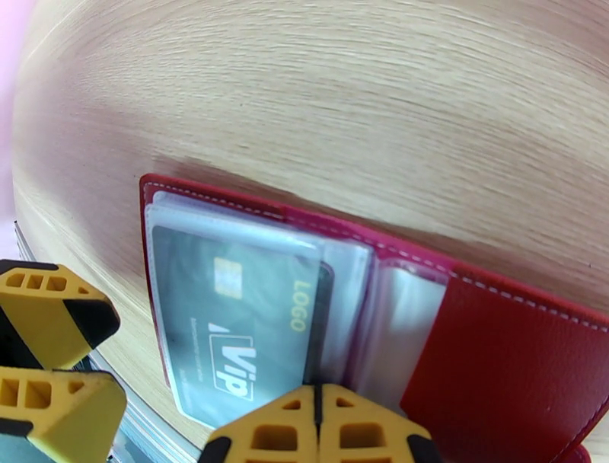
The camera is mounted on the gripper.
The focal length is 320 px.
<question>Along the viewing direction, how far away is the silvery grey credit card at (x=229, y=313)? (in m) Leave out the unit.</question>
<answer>0.089</answer>
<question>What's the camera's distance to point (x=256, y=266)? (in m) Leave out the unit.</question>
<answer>0.081</answer>
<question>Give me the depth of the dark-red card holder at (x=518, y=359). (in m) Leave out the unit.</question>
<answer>0.059</answer>
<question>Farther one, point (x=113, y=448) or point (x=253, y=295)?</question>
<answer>point (x=113, y=448)</answer>
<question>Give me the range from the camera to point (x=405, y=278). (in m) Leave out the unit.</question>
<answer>0.070</answer>
